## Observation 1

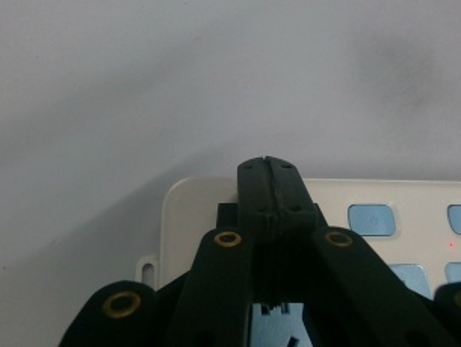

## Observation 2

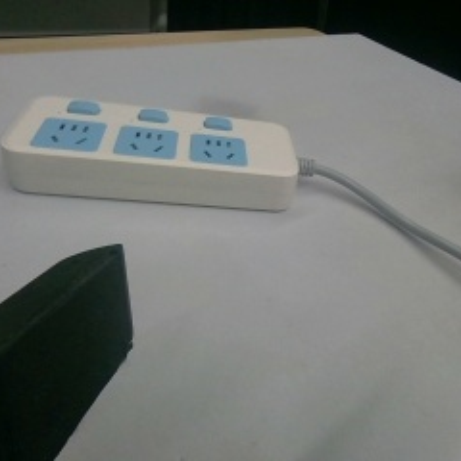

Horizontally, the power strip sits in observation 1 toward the right.
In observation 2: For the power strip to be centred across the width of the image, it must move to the right.
